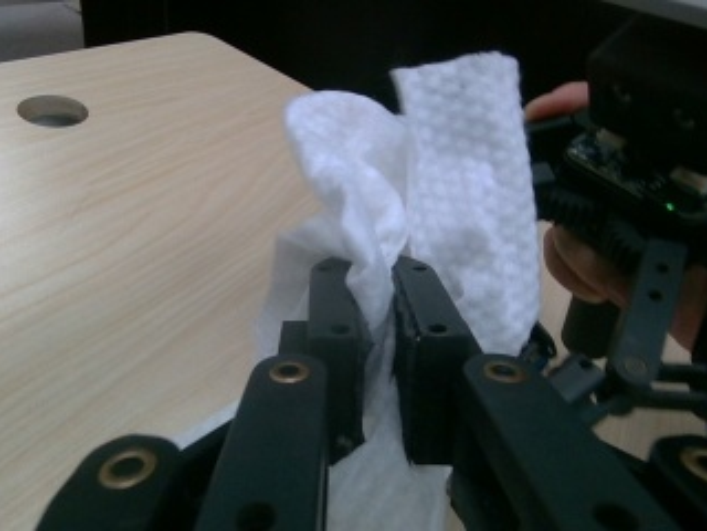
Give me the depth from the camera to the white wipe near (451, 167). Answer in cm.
11.5

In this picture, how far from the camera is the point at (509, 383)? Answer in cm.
6.5

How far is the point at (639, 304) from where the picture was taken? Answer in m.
0.133

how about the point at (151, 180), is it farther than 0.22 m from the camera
yep

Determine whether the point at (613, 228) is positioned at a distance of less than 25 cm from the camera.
yep

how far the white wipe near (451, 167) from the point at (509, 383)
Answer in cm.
6.3

